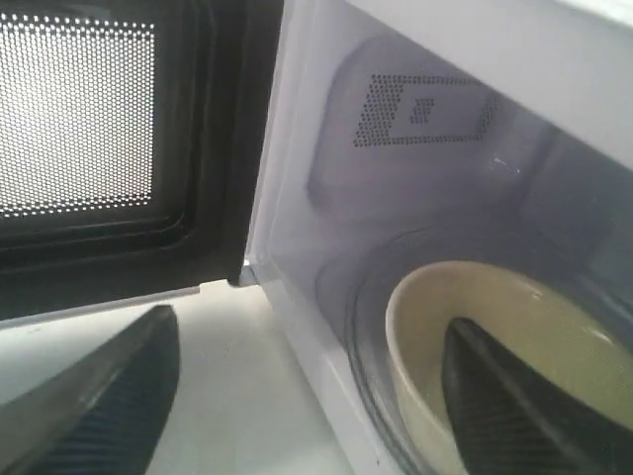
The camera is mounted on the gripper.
Find: distance between gripper tips and the microwave seen at <235, 163>. Measure in m. Roughly is fine. Just the number.
0.18

